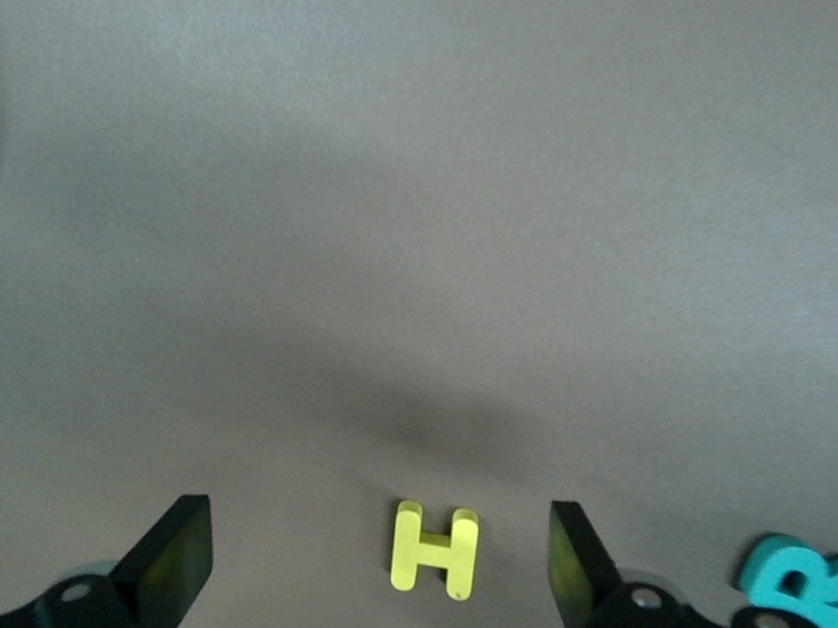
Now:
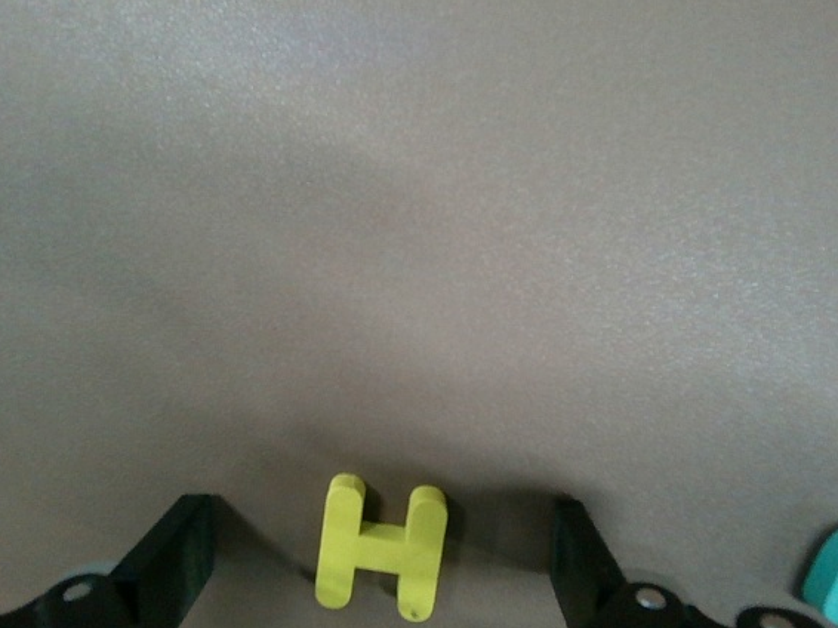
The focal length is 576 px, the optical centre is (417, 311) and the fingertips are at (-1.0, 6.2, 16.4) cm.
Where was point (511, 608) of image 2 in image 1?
[527, 590]
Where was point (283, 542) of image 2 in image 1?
[359, 535]
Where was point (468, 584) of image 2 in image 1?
[495, 574]
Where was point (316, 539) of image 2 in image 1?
[389, 542]
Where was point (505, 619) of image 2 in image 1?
[524, 600]
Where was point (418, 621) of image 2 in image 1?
[461, 599]
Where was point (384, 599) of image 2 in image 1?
[437, 583]
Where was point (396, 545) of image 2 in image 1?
[445, 550]
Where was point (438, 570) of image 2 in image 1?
[474, 565]
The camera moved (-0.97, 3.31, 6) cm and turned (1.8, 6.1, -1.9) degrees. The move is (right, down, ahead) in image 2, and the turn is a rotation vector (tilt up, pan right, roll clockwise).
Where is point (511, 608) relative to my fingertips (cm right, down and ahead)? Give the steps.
Match in image 1: (527, 590)
Lens distortion: small
With the camera's turn undone = (527, 590) rotated by (-1.8, -6.1, 1.9) degrees = (456, 611)
Parallax in x = 456 - 511 = -55 px
Pixels from centre = 456 - 417 = 39 px
Depth = (focal length * move right - pixels from centre * move ahead) / parallax = (576 * (-0.97) - 39 * 6) / (-55) = (-558.72 - 234) / (-55) = -792.72 / (-55) = 14.4 cm
Right of the camera = (x - centre x) * depth / focal length = (511 - 417) * 14.4 / 576 = 2.4 cm
Down from the camera = (y - centre y) * depth / focal length = (608 - 311) * 14.4 / 576 = 7.4 cm
From the fingertips = (right, down, depth) - fingertips = (2.4, 7.4, 14.4) - (-1.0, 6.2, 16.4) = (3.4, 1.2, -2.0) cm
Between the fingers? maybe
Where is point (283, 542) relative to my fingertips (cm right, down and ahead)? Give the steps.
Match in image 1: (359, 535)
Lens distortion: small, but the parallax is too slight for a reliable depth
Depth ≈ 14.5 cm
Right of the camera = (x - centre x) * depth / focal length = (283 - 417) * 14.5 / 576 = -3.4 cm
Down from the camera = (y - centre y) * depth / focal length = (542 - 311) * 14.5 / 576 = 5.8 cm
From the fingertips = (right, down, depth) - fingertips = (-3.4, 5.8, 14.5) - (-1.0, 6.2, 16.4) = (-2.4, -0.4, -1.9) cm
Between the fingers? maybe
